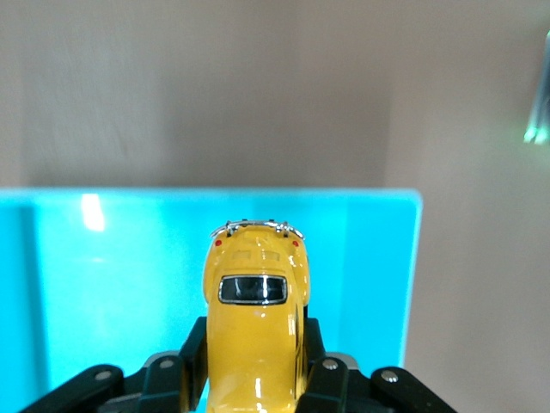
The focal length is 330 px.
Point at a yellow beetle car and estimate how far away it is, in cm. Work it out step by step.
Position in the image: (256, 271)
Endpoints: (207, 316), (303, 316)
Size in pixels = 303 - 207 = 96 px
Actual size ~ 4.1 cm
Distance from the camera = focal length * actual size / size in pixels = 330 * 4.1 / 96 = 14.1 cm
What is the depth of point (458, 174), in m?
0.342
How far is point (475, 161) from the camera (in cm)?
34.5
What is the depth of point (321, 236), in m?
0.297
